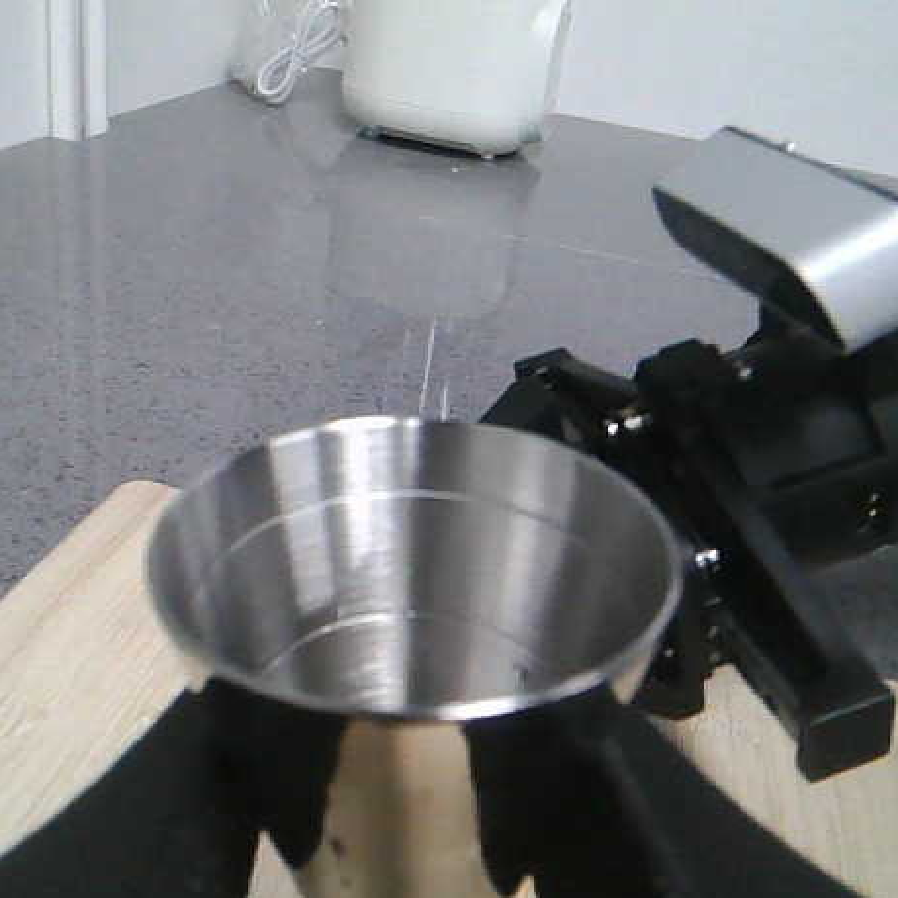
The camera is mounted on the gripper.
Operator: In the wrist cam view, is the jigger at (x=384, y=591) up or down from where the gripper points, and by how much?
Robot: up 1.5 cm
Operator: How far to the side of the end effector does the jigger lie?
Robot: left 0.2 cm
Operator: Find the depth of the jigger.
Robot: 11.2 cm
